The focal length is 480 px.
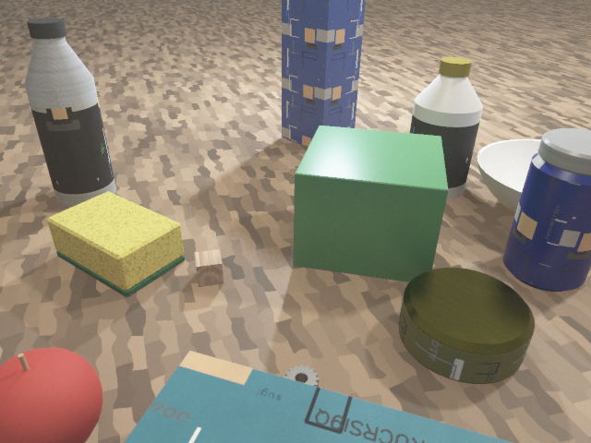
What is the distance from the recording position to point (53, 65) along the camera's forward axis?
1.398 ft

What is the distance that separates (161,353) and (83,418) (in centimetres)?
8.3

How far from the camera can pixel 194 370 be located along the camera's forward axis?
251mm

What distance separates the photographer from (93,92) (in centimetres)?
45.8

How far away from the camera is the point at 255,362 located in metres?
0.32

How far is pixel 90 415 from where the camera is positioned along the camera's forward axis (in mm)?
246

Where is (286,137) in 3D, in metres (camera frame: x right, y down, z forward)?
(-0.012, -0.116, 0.659)

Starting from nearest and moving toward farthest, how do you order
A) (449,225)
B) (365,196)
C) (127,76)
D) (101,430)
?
(101,430)
(365,196)
(449,225)
(127,76)

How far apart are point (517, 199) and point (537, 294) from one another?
0.330ft

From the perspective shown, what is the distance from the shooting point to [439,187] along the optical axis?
1.136 ft

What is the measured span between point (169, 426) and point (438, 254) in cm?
28.6

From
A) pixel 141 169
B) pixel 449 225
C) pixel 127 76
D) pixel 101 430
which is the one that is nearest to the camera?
pixel 101 430

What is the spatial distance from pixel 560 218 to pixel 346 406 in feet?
0.74

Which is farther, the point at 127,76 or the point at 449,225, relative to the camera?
the point at 127,76

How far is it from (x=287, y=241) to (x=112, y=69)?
72.1 centimetres

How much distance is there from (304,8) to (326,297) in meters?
0.36

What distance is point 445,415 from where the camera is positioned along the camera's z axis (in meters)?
0.28

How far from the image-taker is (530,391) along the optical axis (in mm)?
301

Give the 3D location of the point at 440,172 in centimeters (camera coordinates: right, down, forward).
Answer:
(11.3, -3.8, 36.9)

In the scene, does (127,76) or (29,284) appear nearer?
(29,284)

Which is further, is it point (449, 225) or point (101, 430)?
point (449, 225)

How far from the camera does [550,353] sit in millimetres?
329

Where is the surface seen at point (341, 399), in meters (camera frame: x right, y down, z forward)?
(0.023, 0.089, 0.238)
